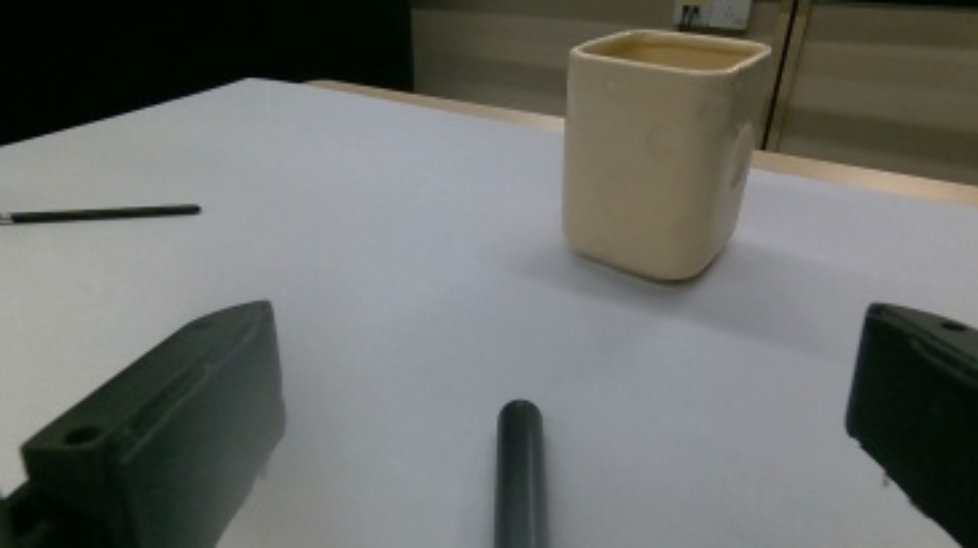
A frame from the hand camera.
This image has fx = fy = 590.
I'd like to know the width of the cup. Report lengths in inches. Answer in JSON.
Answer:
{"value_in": 4}
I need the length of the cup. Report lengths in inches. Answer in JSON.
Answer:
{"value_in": 5}
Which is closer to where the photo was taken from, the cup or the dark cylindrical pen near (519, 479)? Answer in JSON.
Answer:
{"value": "dark cylindrical pen"}
